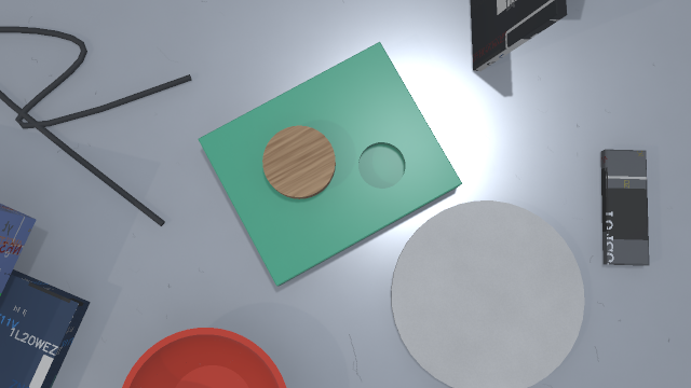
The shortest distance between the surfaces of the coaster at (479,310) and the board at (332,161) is 0.7 cm.
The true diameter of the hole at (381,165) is 2.4 cm.
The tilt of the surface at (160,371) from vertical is 46 deg.
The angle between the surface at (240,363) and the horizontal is 40 deg.
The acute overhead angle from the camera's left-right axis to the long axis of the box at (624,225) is 88 deg.
